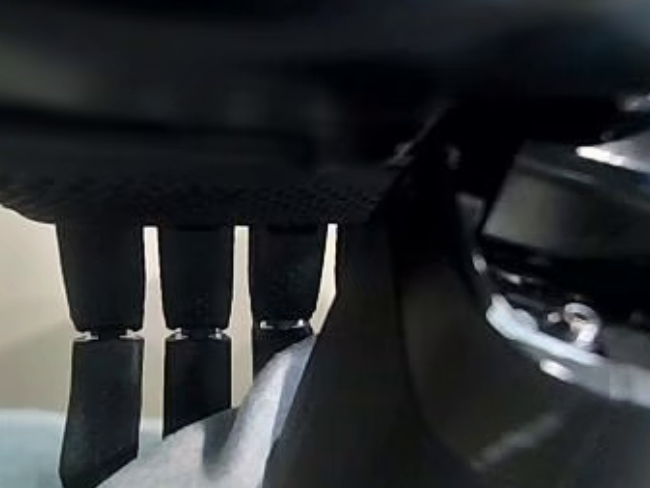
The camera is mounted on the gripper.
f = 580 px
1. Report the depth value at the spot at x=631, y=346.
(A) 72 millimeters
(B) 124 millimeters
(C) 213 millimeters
(A) 72 millimeters
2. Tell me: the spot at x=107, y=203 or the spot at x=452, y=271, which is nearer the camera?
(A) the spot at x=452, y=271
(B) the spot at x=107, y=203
(A) the spot at x=452, y=271
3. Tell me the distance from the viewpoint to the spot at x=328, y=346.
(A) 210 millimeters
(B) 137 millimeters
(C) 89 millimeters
(C) 89 millimeters
